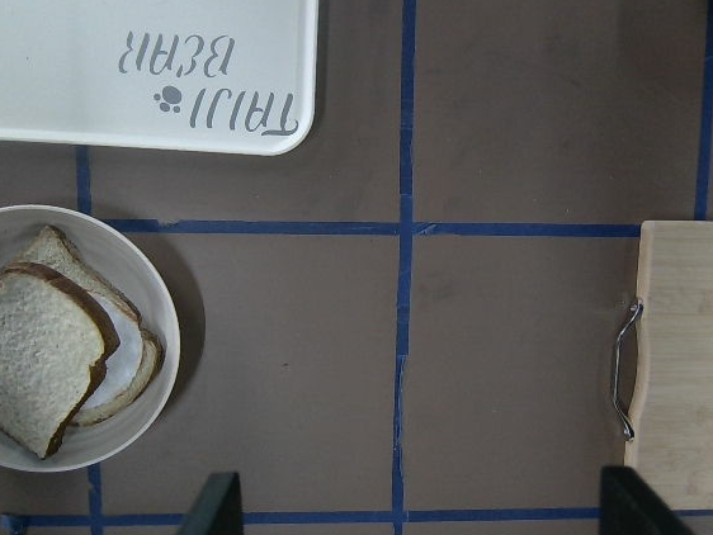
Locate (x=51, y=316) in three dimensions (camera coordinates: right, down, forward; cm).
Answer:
(-22.7, 3.6, 44.4)

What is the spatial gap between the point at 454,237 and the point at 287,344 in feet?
0.514

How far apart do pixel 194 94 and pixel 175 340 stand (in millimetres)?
185

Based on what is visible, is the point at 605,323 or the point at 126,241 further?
the point at 605,323

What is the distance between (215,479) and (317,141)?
344 mm

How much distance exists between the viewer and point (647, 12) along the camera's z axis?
448 millimetres

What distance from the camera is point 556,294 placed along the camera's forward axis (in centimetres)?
46.9

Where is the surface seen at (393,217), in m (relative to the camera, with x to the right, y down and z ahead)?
(0.029, -0.039, 0.460)

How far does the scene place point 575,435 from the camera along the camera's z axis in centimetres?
48.2

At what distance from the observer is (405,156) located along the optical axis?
455 millimetres

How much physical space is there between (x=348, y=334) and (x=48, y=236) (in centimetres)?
23.5

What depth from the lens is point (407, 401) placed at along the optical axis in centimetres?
47.6

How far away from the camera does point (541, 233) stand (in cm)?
46.4

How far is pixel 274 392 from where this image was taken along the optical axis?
1.550ft

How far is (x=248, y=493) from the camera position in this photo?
0.481 m

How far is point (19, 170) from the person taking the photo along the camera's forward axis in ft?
1.477

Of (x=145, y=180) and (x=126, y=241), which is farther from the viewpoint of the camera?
(x=145, y=180)

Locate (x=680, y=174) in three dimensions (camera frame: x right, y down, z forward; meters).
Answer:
(0.258, -0.074, 0.462)

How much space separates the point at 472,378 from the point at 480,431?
0.149 ft

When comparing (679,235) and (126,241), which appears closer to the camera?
(126,241)

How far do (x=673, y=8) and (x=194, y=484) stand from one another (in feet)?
1.746
